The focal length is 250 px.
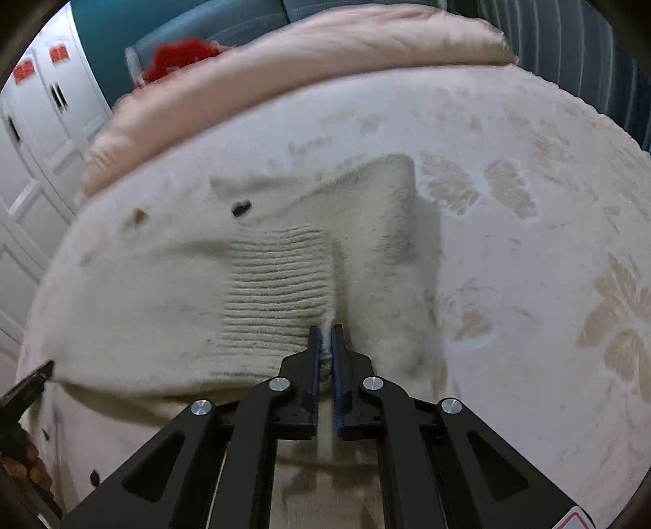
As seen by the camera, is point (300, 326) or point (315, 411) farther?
point (300, 326)

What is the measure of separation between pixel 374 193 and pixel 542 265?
12.4 cm

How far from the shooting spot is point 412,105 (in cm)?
30.3

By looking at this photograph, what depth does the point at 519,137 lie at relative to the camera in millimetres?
213

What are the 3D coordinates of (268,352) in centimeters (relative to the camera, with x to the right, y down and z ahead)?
(-2.8, 3.8, 11.7)

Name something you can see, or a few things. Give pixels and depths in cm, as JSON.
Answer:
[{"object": "pink duvet", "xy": [309, 65], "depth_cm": 47.2}, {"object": "ribbed hem", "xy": [277, 285], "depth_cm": 13.9}]

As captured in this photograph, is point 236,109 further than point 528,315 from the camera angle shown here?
Yes

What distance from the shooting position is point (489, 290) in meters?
0.12

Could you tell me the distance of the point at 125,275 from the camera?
0.20 m

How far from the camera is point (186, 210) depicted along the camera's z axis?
240mm

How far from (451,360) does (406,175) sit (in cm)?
11.6

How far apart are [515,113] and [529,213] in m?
0.29

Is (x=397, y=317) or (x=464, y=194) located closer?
(x=397, y=317)

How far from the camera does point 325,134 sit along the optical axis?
0.907ft

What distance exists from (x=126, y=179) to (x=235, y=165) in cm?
46.4

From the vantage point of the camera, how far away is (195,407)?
0.203 ft

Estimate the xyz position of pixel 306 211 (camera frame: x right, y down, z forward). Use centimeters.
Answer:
(-1.4, -4.3, 17.2)

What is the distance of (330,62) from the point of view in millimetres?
479
